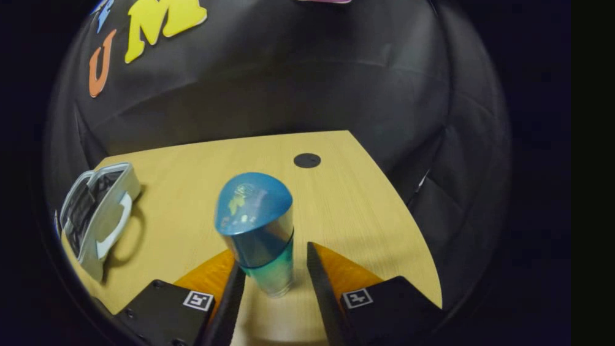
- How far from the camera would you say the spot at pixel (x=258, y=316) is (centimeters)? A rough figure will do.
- 16 cm
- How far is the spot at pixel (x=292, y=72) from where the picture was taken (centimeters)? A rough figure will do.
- 47 cm
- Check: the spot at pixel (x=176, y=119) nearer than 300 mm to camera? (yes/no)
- No
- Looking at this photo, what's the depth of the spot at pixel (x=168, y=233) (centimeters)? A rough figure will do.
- 25 cm
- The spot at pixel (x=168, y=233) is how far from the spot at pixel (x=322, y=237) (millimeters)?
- 239 mm
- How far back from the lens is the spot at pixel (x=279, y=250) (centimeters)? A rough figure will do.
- 10 cm
